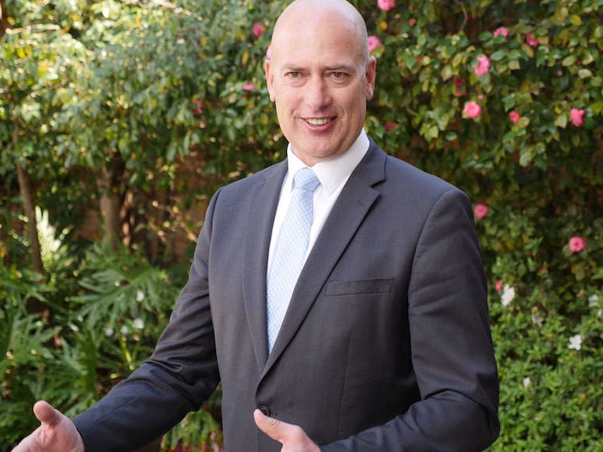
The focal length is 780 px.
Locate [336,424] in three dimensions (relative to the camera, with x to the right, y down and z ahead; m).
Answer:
(0.07, 0.41, 1.61)

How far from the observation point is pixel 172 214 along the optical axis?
636cm

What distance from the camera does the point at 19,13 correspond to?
6.09 metres

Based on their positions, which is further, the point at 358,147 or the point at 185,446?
the point at 185,446

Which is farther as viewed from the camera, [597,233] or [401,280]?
[597,233]

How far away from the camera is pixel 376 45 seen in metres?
3.92

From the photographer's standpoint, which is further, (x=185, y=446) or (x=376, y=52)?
(x=185, y=446)

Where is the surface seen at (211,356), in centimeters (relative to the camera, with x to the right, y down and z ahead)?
(-22, 32, 193)

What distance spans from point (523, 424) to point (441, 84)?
1822mm

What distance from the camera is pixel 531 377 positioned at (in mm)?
4131

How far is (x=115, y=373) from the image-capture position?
5.28 meters

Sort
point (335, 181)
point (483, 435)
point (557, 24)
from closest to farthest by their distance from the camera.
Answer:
point (483, 435) → point (335, 181) → point (557, 24)

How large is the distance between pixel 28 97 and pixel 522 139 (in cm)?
366

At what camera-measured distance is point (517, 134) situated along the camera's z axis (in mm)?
3686

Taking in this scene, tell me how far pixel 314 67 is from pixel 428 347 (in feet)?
2.08

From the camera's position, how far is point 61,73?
17.4 feet

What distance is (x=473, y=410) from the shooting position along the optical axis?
146 cm

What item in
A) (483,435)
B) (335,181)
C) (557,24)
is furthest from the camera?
(557,24)

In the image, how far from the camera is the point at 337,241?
5.41 feet

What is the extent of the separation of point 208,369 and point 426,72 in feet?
8.00

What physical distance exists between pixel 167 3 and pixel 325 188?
353 centimetres

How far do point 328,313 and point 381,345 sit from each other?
13 centimetres

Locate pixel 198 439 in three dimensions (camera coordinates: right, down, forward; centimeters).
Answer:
(-64, 133, 488)
